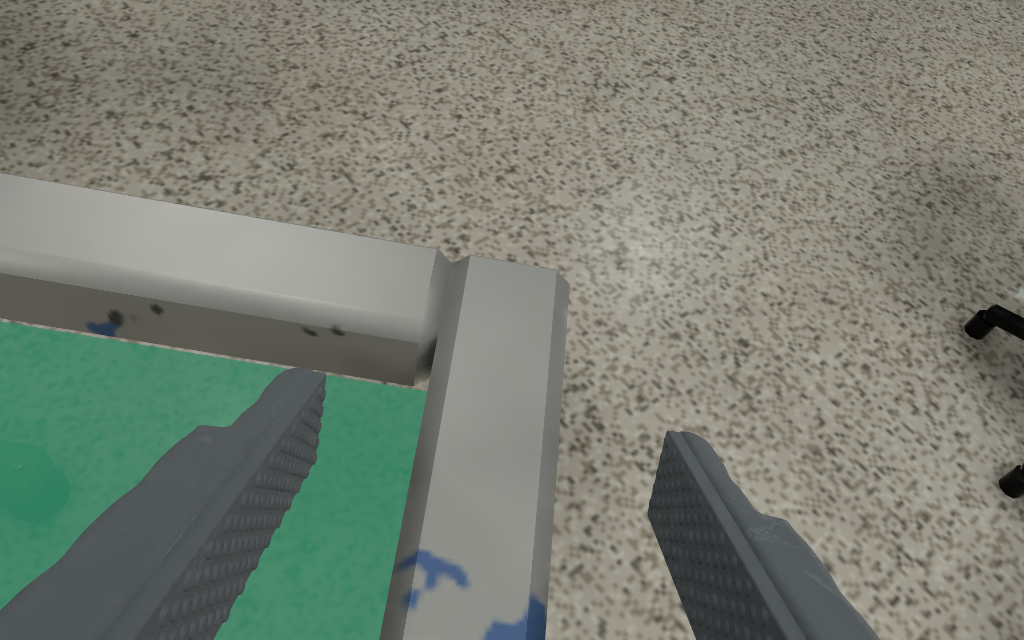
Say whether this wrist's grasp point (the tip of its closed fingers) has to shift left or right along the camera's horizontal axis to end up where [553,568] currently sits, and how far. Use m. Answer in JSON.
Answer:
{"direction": "right", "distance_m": 0.067}

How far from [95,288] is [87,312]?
0.51 inches

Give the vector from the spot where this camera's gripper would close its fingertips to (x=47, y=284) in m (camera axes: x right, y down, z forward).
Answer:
(-0.120, -0.041, 0.013)

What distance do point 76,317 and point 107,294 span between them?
18mm

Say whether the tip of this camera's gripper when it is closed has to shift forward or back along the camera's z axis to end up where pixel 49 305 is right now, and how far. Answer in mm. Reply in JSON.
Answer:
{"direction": "forward", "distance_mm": 20}

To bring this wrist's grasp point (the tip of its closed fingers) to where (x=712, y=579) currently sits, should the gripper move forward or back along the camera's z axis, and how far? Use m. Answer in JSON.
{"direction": "back", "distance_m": 0.052}

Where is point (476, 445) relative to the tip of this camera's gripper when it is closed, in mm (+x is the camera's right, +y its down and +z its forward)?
(-3, -1, -5)

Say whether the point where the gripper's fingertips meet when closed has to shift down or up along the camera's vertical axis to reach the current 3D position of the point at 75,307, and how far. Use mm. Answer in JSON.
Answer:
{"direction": "up", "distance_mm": 35}

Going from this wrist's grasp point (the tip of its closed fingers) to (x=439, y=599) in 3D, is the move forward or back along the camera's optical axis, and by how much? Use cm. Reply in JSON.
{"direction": "back", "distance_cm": 2.9}

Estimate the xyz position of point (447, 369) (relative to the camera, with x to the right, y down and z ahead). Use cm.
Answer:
(-1.7, 1.3, 21.4)

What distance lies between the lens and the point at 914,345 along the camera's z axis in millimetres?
1581

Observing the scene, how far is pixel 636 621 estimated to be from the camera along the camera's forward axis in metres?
1.17

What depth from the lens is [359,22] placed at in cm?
195.9

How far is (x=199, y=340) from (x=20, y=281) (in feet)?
0.16

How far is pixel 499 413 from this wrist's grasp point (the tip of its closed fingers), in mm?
8

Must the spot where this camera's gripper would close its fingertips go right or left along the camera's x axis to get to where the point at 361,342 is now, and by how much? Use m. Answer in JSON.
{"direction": "left", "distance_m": 0.036}

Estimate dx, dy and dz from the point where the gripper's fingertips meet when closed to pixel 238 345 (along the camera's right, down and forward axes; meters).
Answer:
(-0.073, -0.024, 0.027)

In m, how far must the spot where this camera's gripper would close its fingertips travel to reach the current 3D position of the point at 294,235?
0.09

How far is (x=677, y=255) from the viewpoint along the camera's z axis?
163.5 centimetres

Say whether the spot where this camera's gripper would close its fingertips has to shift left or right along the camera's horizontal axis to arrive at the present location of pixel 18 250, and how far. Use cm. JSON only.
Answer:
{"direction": "left", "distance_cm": 12.6}
